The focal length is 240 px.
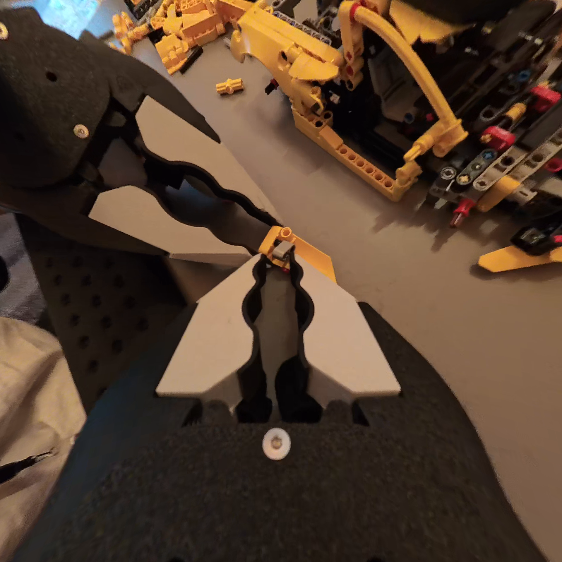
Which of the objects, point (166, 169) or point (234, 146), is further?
point (234, 146)

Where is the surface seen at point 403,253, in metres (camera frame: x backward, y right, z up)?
(-0.147, 0.076, 0.017)

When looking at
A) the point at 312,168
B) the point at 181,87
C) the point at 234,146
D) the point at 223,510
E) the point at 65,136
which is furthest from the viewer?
the point at 181,87

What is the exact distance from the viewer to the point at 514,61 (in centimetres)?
10.9

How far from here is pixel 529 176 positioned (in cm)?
12.8

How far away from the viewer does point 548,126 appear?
0.110 m

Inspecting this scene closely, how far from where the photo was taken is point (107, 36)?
11.18 inches

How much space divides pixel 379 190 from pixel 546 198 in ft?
0.258

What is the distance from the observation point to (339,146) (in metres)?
0.164

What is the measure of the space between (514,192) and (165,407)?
0.169m

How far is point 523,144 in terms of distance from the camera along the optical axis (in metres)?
0.113

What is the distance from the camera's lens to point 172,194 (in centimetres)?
20.8

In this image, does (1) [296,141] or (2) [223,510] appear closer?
(2) [223,510]

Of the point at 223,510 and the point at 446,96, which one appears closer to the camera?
the point at 223,510

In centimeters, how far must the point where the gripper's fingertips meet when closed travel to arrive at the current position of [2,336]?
30.3

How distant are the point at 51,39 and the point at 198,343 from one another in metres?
0.147

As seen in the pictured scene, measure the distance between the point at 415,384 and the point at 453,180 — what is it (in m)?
0.116

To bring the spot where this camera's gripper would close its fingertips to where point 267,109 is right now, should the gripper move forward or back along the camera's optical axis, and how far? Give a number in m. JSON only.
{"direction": "forward", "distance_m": 0.047}

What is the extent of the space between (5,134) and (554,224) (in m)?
0.252

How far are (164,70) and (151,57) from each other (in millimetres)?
33

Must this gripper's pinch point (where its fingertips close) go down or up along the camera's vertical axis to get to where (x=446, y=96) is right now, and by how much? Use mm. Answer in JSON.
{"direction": "up", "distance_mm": 78}

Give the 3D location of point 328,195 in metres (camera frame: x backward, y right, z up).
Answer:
(-0.169, 0.034, 0.061)

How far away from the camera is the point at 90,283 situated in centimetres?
18.6

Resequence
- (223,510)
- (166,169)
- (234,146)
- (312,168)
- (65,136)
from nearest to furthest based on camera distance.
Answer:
(223,510), (65,136), (166,169), (312,168), (234,146)

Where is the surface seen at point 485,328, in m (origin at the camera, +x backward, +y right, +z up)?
(-0.127, 0.111, -0.026)

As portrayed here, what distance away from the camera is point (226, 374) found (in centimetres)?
6.8

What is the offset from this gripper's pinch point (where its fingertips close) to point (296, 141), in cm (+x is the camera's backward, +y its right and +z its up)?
(-3.3, 1.3, 9.4)
